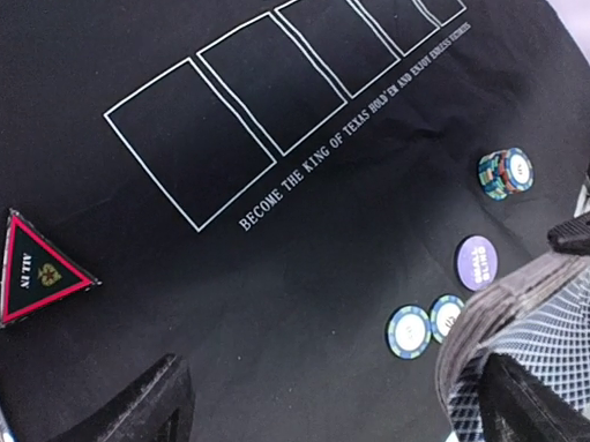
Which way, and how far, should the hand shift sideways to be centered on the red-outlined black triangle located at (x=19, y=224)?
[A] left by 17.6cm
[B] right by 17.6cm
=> [A]
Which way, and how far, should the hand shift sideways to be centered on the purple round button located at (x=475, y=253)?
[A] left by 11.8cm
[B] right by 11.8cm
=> [B]
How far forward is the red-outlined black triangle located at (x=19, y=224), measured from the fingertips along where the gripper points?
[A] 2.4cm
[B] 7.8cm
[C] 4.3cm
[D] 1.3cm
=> [B]
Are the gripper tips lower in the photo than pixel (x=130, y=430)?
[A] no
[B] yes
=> [A]
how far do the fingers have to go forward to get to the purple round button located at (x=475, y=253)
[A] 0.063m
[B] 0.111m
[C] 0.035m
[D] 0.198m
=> [D]
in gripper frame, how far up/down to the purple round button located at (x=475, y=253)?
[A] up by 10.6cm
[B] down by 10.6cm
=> [B]
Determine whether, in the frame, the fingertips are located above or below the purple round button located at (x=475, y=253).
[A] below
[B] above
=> [A]
